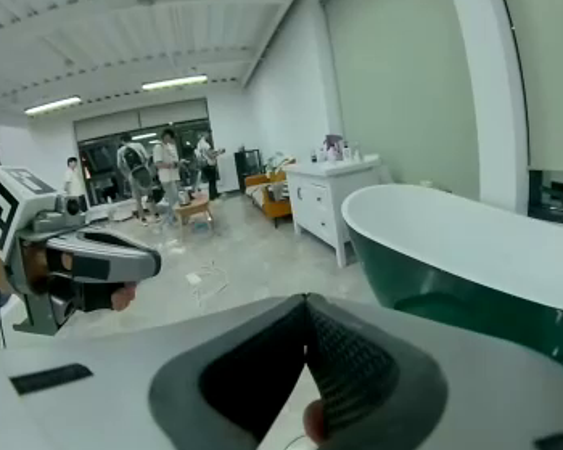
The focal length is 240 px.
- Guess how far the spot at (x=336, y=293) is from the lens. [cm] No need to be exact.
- 162 centimeters or so.
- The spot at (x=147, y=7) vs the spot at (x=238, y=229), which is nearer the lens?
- That would be the spot at (x=147, y=7).
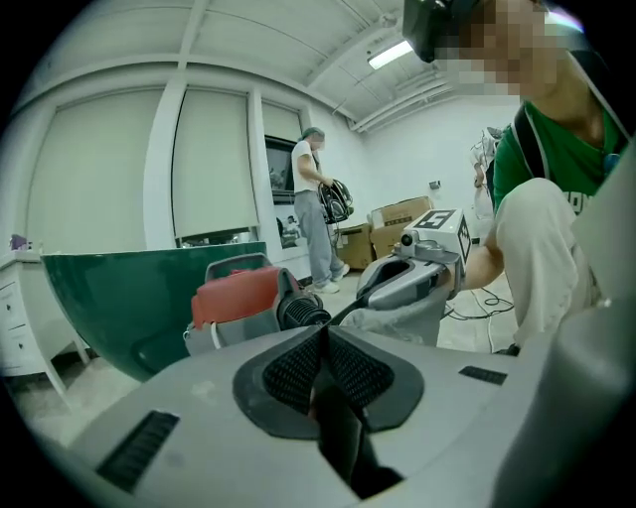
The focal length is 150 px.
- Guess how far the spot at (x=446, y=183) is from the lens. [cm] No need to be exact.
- 190 centimeters or so.
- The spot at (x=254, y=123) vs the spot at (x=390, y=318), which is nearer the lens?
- That would be the spot at (x=390, y=318).
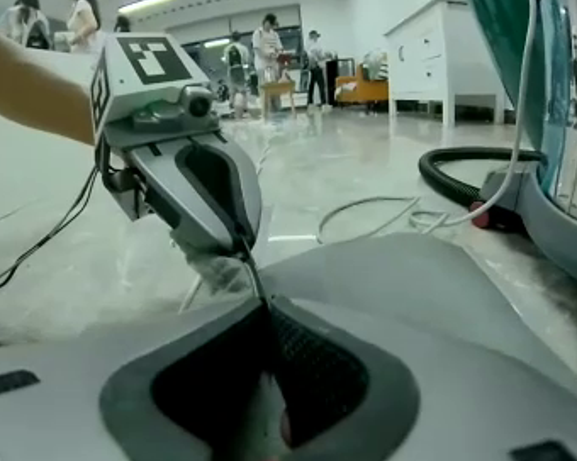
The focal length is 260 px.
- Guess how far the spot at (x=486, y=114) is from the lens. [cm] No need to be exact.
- 162 centimeters or so.
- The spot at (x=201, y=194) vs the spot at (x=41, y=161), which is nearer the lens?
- That would be the spot at (x=201, y=194).
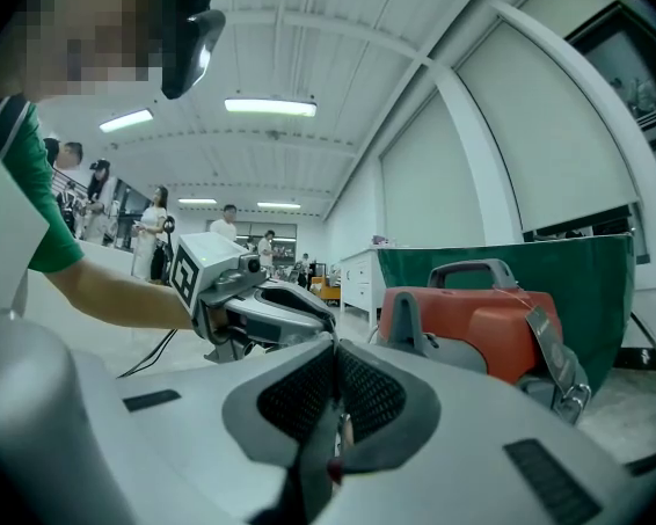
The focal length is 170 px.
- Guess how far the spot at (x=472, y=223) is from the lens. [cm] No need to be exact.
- 116 centimeters or so.
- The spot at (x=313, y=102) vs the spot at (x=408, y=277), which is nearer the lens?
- That would be the spot at (x=408, y=277).
